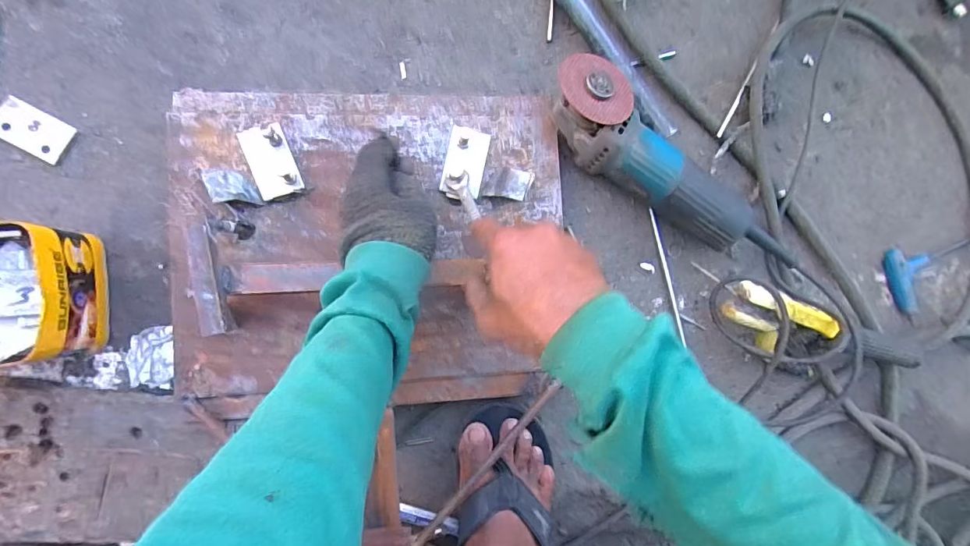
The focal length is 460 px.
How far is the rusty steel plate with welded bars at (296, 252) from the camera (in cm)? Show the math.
Edges: (168, 217), (564, 217)
Physical size ≈ 37.5 cm
Apparent size = 564 − 168 = 396 px
Depth = focal length × physical size ÷ apparent size = 460 × 37.5 ÷ 396 = 43.6 cm
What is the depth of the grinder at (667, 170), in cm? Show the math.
Edges: (583, 52), (793, 269)
Physical size ≈ 32.3 cm
Apparent size = √((793 − 583)² + (269 − 52)²) = 302 px
Depth = focal length × physical size ÷ apparent size = 460 × 32.3 ÷ 302 = 49.2 cm
